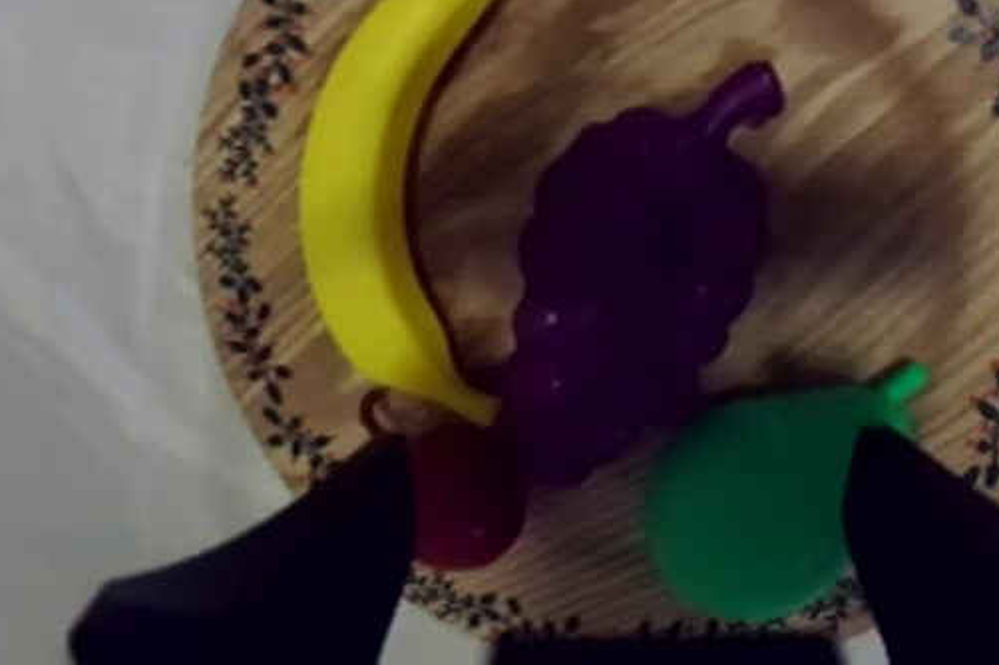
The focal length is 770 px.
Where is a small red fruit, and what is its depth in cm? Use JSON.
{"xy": [466, 506], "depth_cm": 23.5}
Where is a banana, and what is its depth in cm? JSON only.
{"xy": [373, 196], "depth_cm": 22.8}
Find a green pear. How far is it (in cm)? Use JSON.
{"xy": [761, 506], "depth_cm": 20.1}
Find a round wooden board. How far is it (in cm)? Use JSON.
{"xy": [902, 156], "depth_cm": 22.6}
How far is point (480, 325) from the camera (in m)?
0.27
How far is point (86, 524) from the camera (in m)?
0.34
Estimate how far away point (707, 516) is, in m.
0.21
